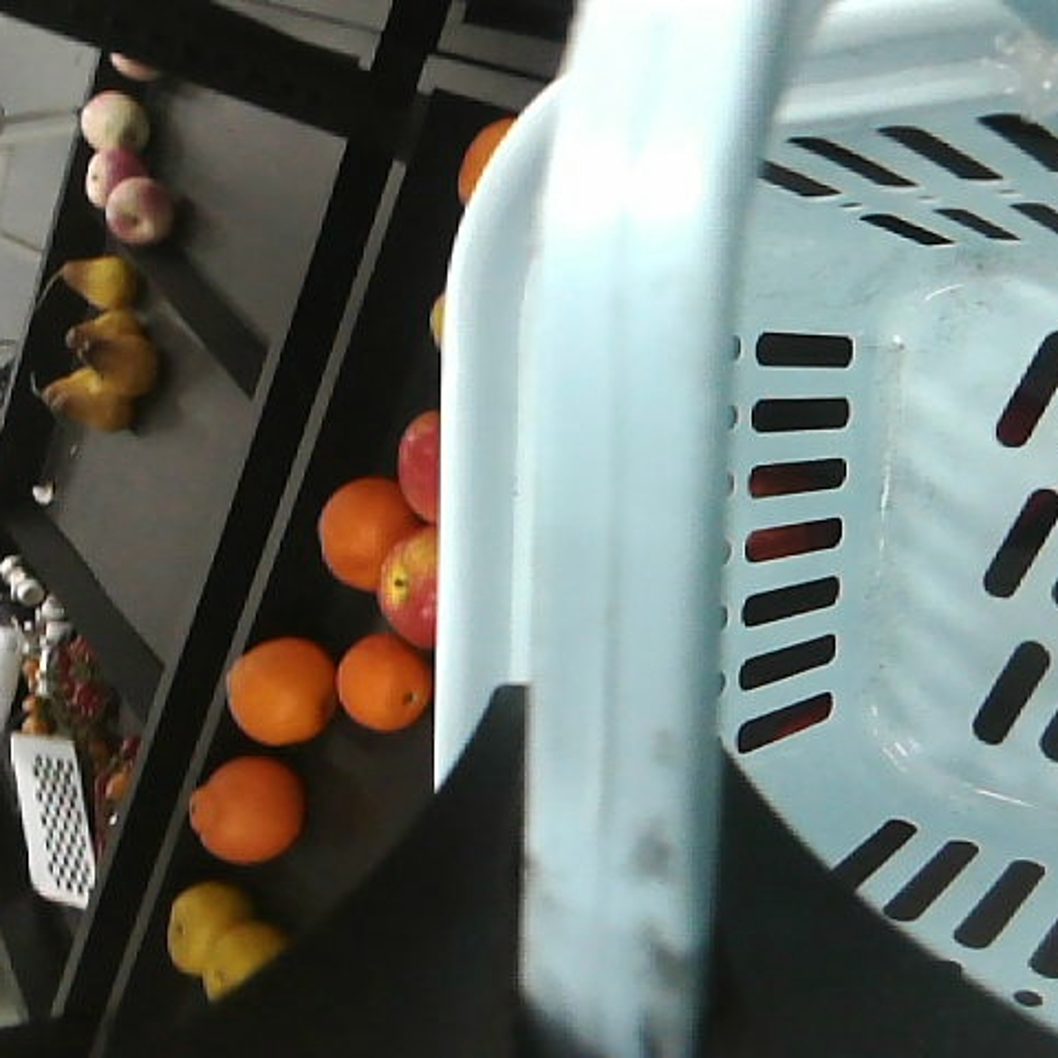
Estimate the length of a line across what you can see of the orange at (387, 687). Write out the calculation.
True size ~ 7.4 cm
Opposite edges: (348, 653), (420, 715)
Apparent size = sqrt((420 - 348)**2 + (715 - 653)**2) = 95 px
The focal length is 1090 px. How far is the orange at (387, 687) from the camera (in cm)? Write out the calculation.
Depth = focal length * true size / apparent size = 1090 * 7.4 / 95 = 84.9 cm
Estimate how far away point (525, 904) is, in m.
0.08
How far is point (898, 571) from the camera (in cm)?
31.0
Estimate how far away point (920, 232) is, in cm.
26.0
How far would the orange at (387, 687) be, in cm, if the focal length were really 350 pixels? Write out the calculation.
Depth = focal length * true size / apparent size = 350 * 7.4 / 95 = 27.3 cm
